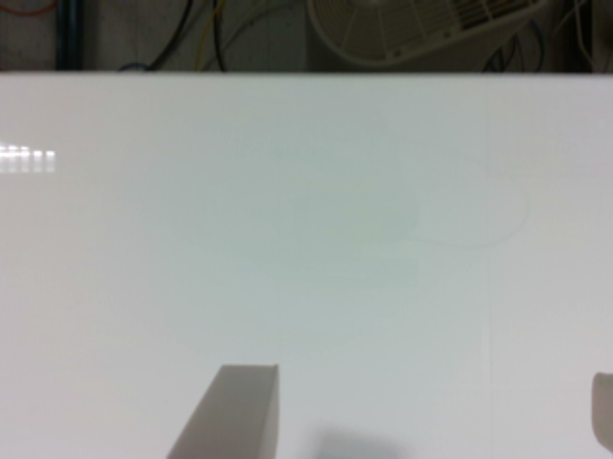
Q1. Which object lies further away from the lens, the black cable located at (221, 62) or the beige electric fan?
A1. The black cable is the more distant one.

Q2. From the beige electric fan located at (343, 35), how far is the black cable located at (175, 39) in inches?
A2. Close to 23.7 inches.

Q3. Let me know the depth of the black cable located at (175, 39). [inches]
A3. I'd say 56.4 inches.

